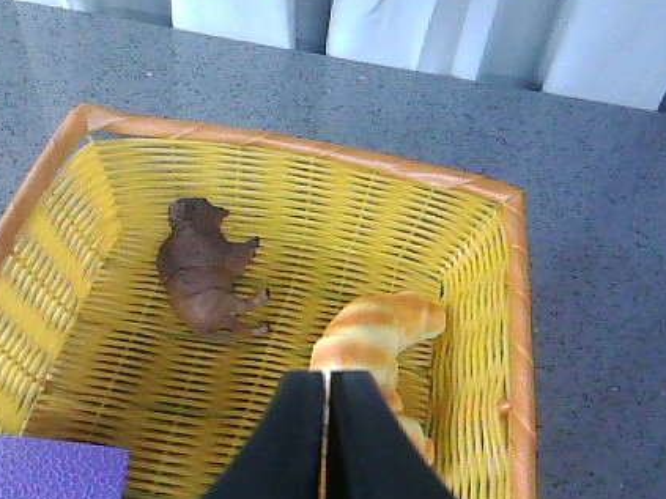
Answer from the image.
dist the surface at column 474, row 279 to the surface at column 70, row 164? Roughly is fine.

0.25 m

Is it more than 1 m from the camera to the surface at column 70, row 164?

No

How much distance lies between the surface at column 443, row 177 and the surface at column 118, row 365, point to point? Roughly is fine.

0.22 m

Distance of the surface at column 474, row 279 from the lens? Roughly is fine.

0.47 m

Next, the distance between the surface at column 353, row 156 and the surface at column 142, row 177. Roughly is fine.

0.13 m

